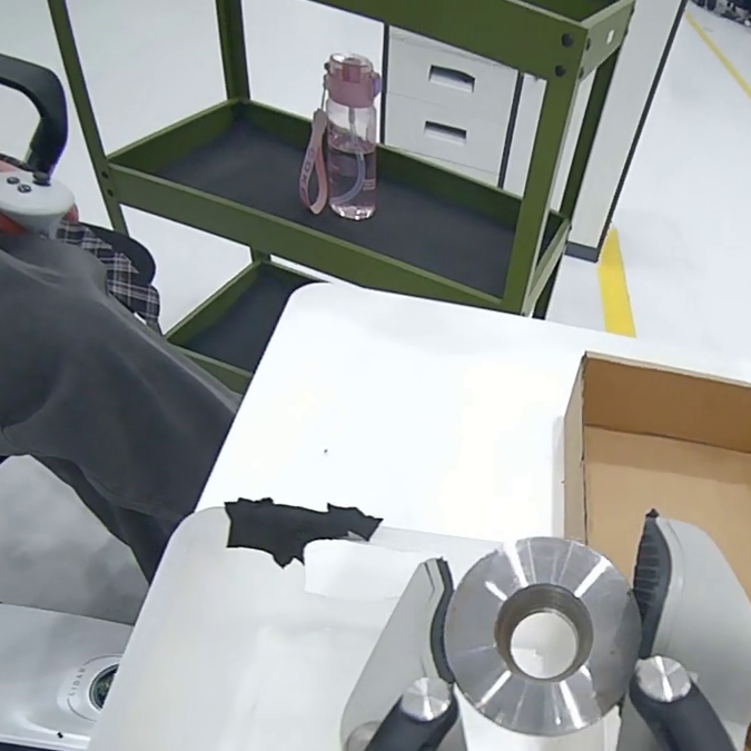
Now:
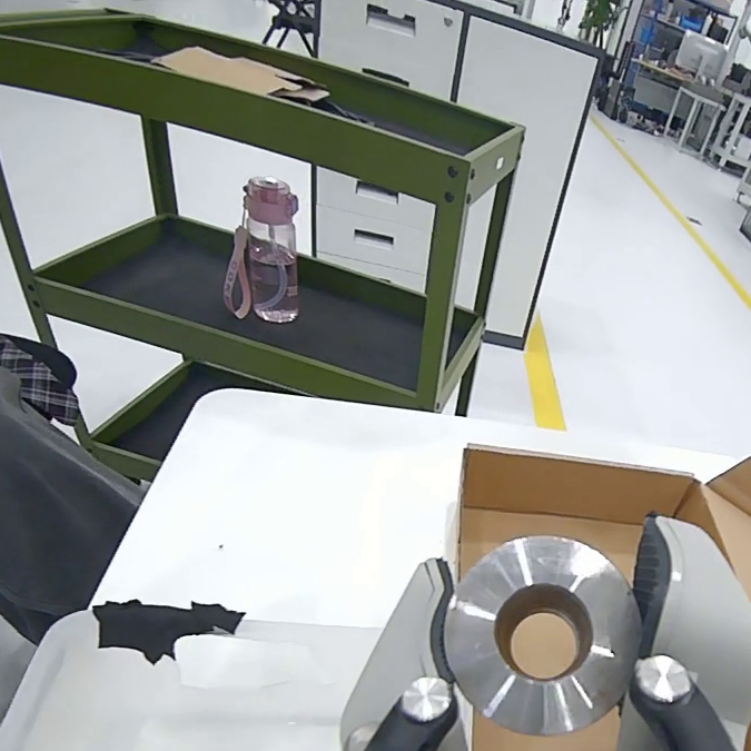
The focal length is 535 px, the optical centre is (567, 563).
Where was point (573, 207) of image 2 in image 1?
[662, 102]
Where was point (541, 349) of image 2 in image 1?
[615, 263]
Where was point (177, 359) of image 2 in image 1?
[248, 258]
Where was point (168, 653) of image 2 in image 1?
[298, 557]
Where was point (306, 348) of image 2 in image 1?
[385, 247]
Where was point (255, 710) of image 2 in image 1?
[373, 621]
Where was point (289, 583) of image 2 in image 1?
[397, 492]
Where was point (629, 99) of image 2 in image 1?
out of view
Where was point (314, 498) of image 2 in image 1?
[417, 405]
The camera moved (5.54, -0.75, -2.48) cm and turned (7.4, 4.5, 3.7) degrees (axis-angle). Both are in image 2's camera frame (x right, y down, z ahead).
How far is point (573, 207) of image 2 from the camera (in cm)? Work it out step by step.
Same point in image 1: (662, 102)
Lens distortion: too large to triangulate
Depth by eye ≈ 316.8 cm
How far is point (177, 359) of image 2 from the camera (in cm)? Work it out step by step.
Same point in image 1: (248, 258)
Lens distortion: too large to triangulate
Depth by eye ≈ 138.7 cm
